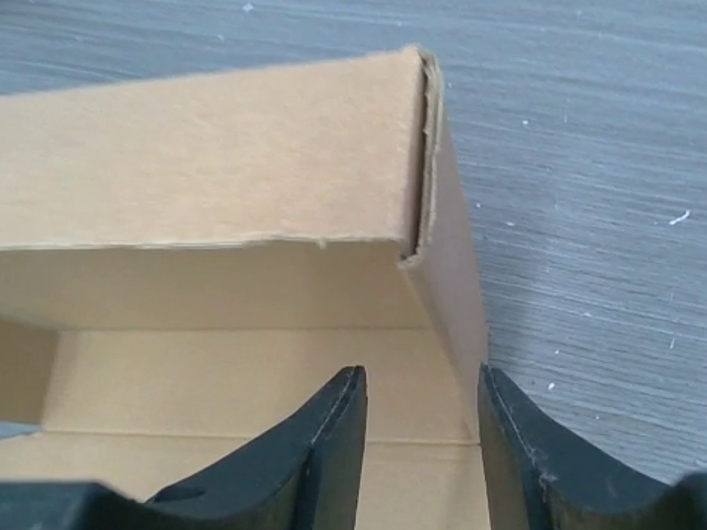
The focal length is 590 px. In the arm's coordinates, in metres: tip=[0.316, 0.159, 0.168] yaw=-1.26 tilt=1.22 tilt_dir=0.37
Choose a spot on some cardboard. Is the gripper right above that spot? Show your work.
Cardboard: at (261, 171)
Where the gripper would land: (473, 445)
Error right in the picture: about -0.033 m
Error up in the picture: about 0.046 m
Picture right, in the arm's axes = (cos(yaw), sin(yaw)) = (cos(-1.26), sin(-1.26)) = (0.306, -0.952)
Picture up, in the arm's axes = (-sin(yaw), cos(yaw)) = (0.952, 0.306)
Move = error right * picture right + error up * picture up = -0.033 * (0.306, -0.952) + 0.046 * (0.952, 0.306) = (0.034, 0.045) m
New position = tip + move = (0.316, 0.159) + (0.034, 0.045) = (0.350, 0.204) m
Length of the move = sqrt(0.034^2 + 0.045^2) = 0.056 m
Lined up (within 0.02 m)? 0.056 >= 0.02, so no
